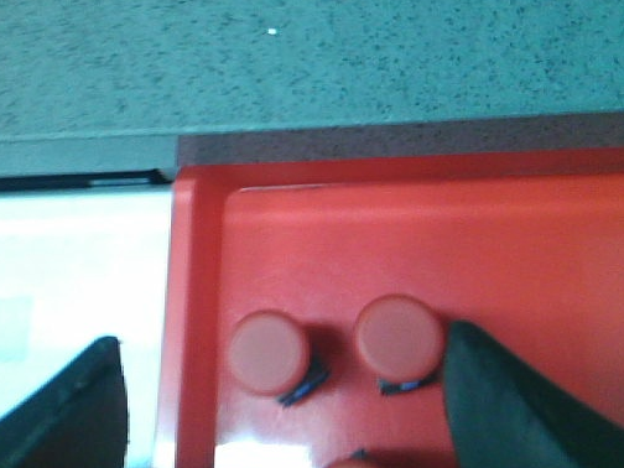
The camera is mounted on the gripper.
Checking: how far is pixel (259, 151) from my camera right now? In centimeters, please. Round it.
around 30 cm
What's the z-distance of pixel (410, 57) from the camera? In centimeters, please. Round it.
around 28 cm
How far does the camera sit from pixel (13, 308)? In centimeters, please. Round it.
around 36 cm
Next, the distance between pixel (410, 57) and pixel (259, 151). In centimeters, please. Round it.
around 8 cm
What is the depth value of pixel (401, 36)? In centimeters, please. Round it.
around 28 cm
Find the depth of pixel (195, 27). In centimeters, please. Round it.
around 29 cm
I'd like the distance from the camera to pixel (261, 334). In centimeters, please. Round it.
around 26 cm
